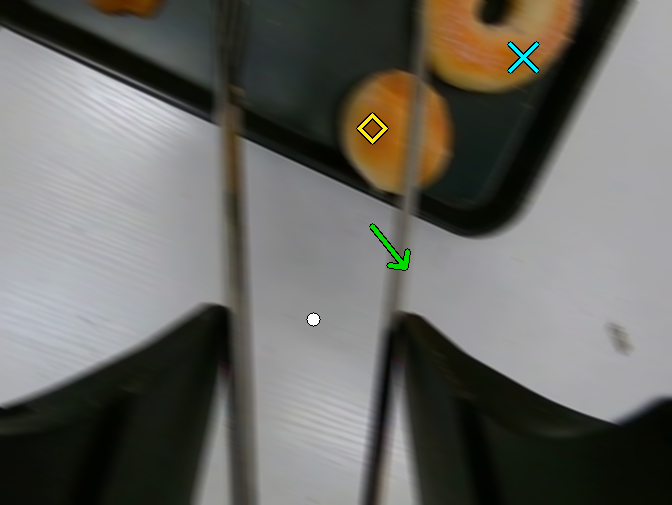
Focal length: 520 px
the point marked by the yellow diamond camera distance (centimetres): 28.4
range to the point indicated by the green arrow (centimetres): 35.0
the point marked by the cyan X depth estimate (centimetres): 29.8
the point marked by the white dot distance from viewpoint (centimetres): 35.0
